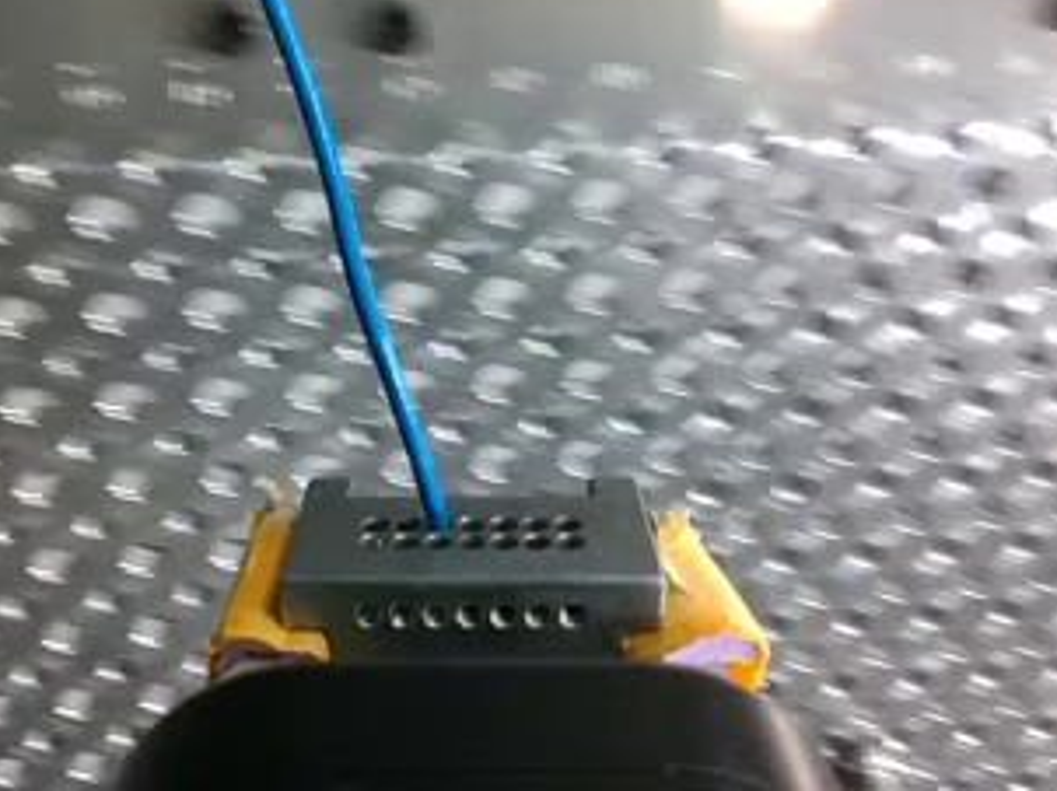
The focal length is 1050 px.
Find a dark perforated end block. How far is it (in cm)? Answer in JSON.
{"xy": [537, 582], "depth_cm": 11.4}
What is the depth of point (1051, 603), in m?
0.269
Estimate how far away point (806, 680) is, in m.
0.273
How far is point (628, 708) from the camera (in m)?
0.077
